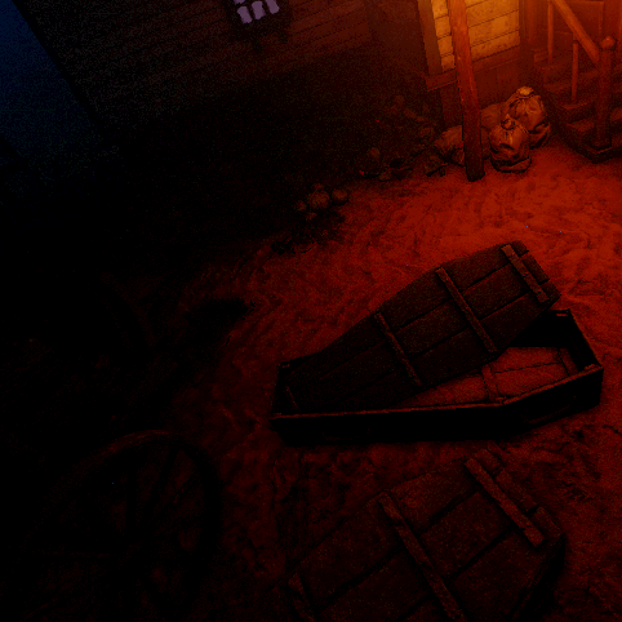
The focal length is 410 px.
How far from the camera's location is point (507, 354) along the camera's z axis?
2.81m

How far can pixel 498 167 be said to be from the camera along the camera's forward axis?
14.7ft

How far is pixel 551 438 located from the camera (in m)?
2.33

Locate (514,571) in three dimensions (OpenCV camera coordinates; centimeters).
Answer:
(82, 103, 167)

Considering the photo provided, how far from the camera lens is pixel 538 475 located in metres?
2.22

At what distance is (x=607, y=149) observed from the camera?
3.95 metres

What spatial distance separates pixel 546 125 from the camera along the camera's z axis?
178 inches

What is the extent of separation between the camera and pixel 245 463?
2.97 metres

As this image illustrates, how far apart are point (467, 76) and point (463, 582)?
4.24 metres

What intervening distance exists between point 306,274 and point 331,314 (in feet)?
2.57

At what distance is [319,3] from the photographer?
297 inches

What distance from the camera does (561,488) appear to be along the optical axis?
7.06ft

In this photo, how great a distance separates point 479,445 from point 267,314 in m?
2.36

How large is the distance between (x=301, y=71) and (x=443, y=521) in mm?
8682

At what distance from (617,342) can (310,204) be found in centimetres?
363

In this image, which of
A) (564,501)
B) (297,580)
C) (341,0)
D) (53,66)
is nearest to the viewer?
(297,580)

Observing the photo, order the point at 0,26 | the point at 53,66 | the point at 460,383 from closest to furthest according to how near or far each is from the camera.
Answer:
the point at 460,383
the point at 53,66
the point at 0,26

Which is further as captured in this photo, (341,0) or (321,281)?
(341,0)

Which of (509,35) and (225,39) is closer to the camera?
(509,35)

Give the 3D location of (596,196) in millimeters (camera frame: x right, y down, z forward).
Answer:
(2767, -1107, 3688)

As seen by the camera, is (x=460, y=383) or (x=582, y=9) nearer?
(x=460, y=383)

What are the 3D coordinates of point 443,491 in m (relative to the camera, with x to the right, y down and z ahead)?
(0.64, 0.85, 1.98)

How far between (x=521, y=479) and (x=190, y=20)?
9.12m
